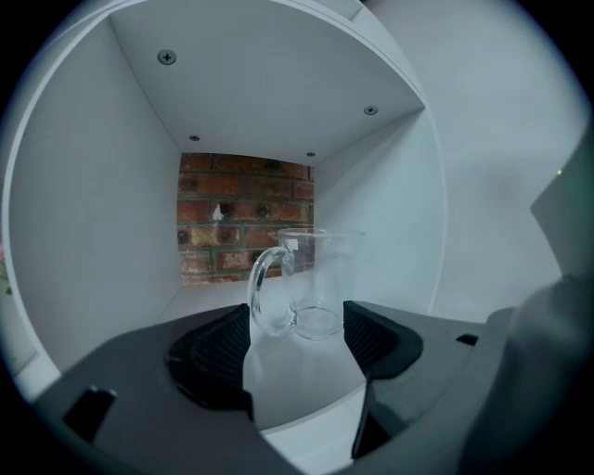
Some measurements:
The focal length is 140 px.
the spot at (404, 248) camera range (cm) = 12.9
camera range to the spot at (382, 173) (cm) = 14.4
proximity winner the spot at (355, 200) vs the spot at (249, 188) = spot at (355, 200)
the spot at (295, 149) camera distance (cm) = 21.2
